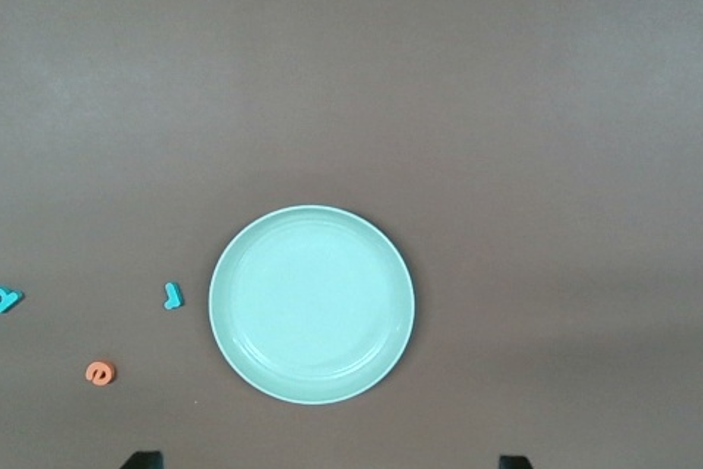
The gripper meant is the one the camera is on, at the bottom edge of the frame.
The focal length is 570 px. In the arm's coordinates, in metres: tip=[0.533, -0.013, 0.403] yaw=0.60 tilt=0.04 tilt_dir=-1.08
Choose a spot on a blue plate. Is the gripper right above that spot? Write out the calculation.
Blue plate: at (309, 307)
Where the gripper would land: (360, 260)
Error right in the image ≈ -0.052 m
Error up in the image ≈ -0.047 m
Image right, in the arm's axes = (cos(yaw), sin(yaw)) = (cos(0.60), sin(0.60)) = (0.825, 0.565)
Image up, in the arm's axes = (-sin(yaw), cos(yaw)) = (-0.565, 0.825)
Move = error right · image right + error up · image up = -0.052 · (0.825, 0.565) + (-0.047) · (-0.565, 0.825) = (-0.016, -0.068) m
Target = tip + move = (0.533, -0.013) + (-0.016, -0.068) = (0.517, -0.081) m
Length of the move = √((-0.016)² + (-0.068)²) = 0.070 m
Lined up (within 0.02 m)? 0.070 ≥ 0.02, so no
